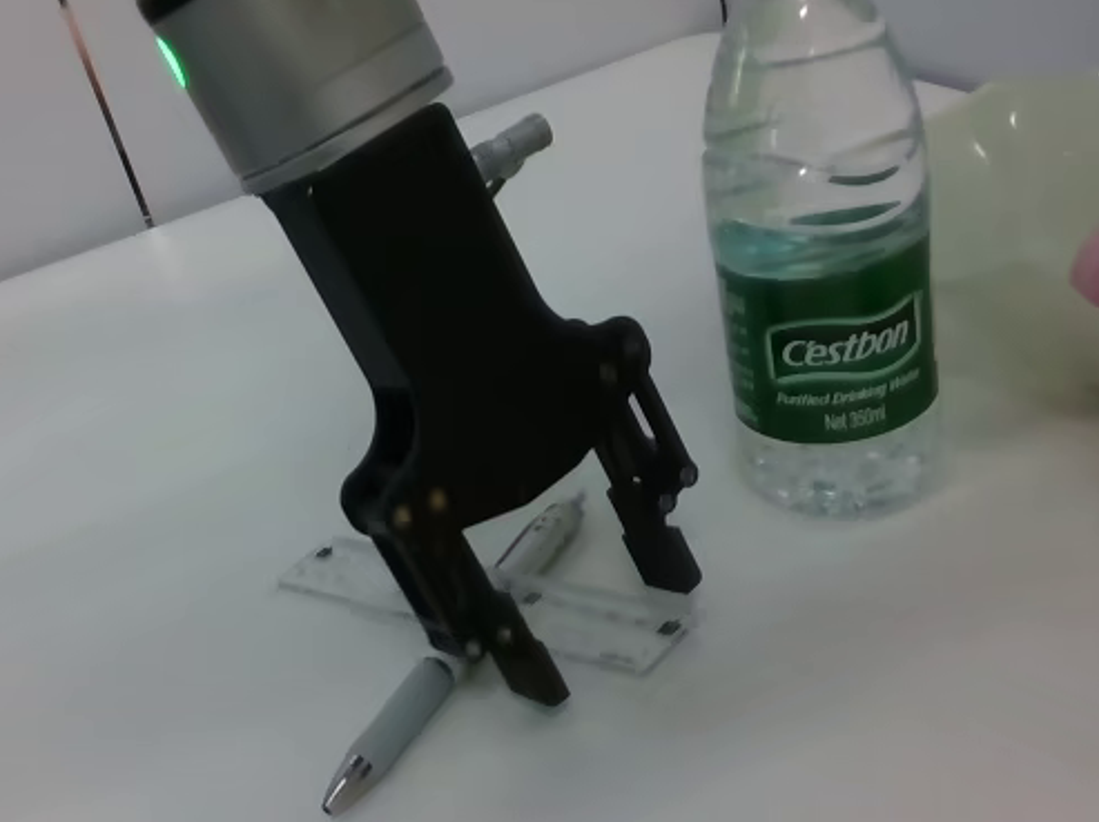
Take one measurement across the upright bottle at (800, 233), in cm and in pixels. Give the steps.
True span ≈ 5.7 cm
Edge pixels: (708, 239), (929, 226)
Span in pixels = √((929 - 708)² + (239 - 226)²) = 221 px
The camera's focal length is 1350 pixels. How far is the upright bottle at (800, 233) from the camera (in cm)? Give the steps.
Depth = focal length × true span / span in pixels = 1350 × 5.7 / 221 = 34.8 cm
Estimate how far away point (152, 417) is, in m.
0.591
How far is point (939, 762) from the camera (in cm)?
31.6
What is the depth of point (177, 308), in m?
0.701
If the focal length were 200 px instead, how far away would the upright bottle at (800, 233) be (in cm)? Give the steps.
Depth = focal length × true span / span in pixels = 200 × 5.7 / 221 = 5.2 cm
